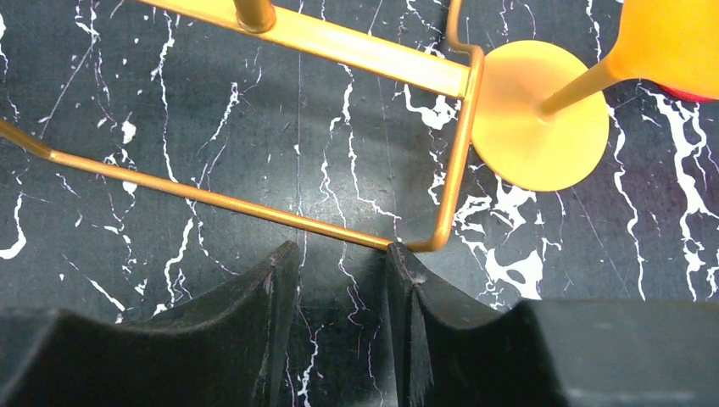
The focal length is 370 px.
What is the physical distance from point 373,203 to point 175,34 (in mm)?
113

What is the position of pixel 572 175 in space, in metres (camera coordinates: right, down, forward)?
(0.101, -0.015, 0.173)

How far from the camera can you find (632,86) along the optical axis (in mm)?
186

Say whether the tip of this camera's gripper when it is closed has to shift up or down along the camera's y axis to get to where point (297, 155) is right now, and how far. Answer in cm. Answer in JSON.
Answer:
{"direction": "up", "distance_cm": 4.0}

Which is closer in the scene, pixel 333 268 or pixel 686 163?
pixel 333 268

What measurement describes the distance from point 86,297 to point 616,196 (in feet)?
0.779

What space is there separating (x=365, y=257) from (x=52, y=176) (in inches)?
5.13

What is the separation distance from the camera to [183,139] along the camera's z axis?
0.153m

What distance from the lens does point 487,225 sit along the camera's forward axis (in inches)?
6.55

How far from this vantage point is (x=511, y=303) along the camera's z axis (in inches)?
6.43

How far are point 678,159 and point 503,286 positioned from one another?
0.116 meters

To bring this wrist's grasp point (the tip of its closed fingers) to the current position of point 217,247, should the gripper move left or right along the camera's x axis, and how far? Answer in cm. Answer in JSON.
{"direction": "left", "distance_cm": 5.0}

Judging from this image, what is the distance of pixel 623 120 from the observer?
18.3cm

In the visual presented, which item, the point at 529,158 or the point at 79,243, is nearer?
the point at 79,243

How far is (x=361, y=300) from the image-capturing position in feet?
0.509

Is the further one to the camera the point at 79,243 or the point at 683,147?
the point at 683,147

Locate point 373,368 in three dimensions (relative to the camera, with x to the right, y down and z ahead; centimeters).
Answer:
(0.6, 6.7, 15.2)

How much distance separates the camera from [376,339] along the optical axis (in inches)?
6.06

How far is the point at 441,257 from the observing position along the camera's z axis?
0.162 meters

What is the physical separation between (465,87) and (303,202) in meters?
0.079

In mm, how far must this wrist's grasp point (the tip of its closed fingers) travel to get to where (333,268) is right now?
11

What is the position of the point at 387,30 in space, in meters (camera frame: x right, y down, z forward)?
(0.013, -0.083, 0.172)

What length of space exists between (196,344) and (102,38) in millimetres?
159

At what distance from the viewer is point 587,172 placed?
0.175m

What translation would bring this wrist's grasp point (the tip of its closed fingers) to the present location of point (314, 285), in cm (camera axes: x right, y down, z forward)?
(-1.1, 1.5, 0.4)
